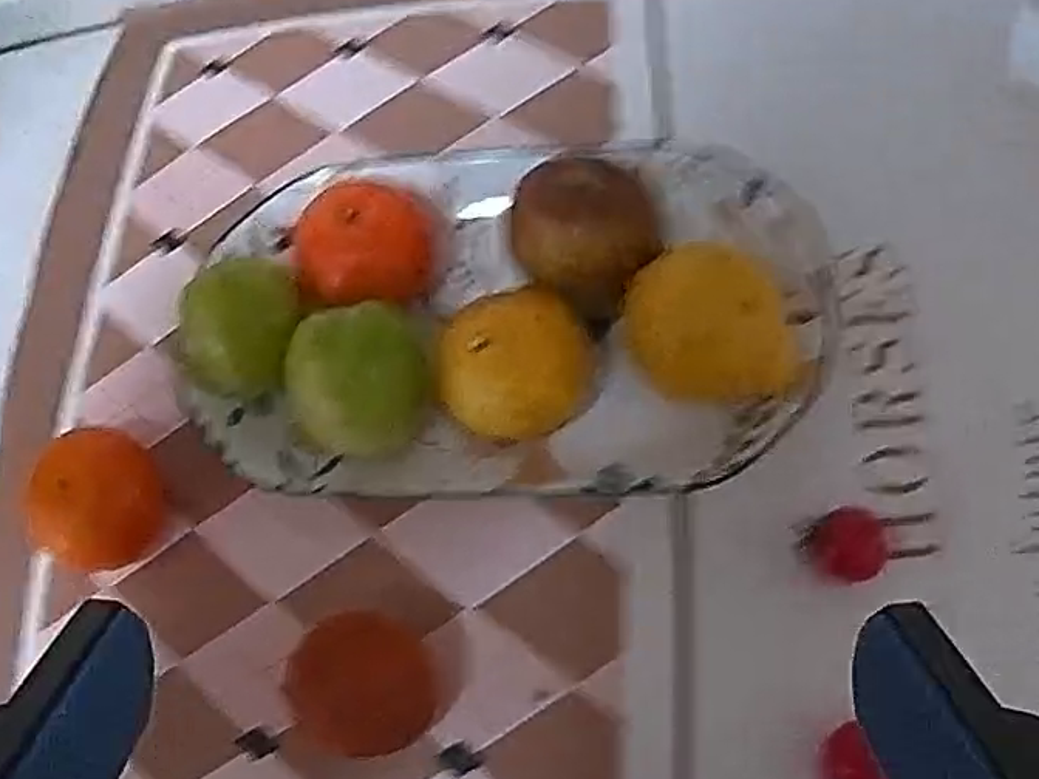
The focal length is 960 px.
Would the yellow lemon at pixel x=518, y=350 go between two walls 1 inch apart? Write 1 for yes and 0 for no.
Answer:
0
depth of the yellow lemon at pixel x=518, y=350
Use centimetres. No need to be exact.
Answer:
Looks like 34 centimetres.
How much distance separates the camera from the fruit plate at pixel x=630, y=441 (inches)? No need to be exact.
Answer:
15 inches or so.
